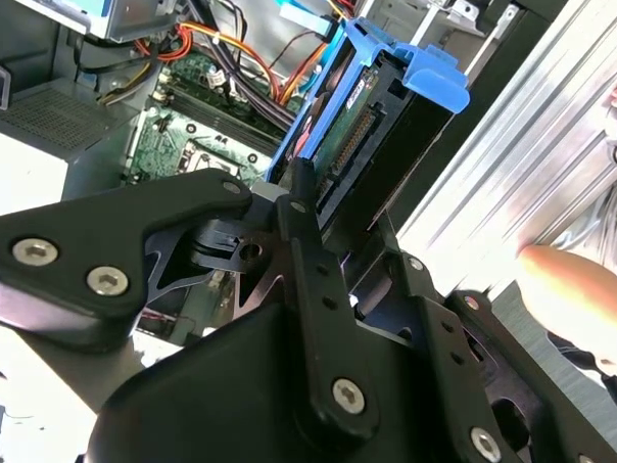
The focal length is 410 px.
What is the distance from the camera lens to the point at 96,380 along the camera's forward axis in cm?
6.4

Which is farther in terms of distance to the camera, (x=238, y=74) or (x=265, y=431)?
(x=238, y=74)

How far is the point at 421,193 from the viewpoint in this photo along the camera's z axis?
0.304 metres

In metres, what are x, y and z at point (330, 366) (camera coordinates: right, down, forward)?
(0.004, 0.023, 0.069)

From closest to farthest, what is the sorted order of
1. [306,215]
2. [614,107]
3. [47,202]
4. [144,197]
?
[144,197] → [306,215] → [47,202] → [614,107]

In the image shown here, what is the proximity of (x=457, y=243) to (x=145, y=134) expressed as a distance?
406mm

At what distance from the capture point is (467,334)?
0.366 feet

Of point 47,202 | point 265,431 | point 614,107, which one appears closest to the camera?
point 265,431

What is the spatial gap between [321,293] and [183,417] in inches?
1.45

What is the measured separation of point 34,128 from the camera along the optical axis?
1.085 ft

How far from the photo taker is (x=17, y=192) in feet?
1.087

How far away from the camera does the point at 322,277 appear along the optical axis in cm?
9.0

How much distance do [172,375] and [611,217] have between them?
805 millimetres

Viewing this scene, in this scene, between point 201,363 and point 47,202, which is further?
point 47,202

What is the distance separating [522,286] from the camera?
0.524 meters

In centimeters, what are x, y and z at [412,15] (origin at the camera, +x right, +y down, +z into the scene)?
(10.1, -21.1, 39.1)

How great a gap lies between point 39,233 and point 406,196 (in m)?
0.267

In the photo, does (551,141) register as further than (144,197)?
Yes

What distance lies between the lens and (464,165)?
0.474 metres

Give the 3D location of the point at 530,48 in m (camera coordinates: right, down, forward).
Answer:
(0.139, -0.114, 0.249)

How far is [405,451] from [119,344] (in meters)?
0.052

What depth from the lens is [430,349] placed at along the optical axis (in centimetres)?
8.7

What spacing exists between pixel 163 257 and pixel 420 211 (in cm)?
45.0
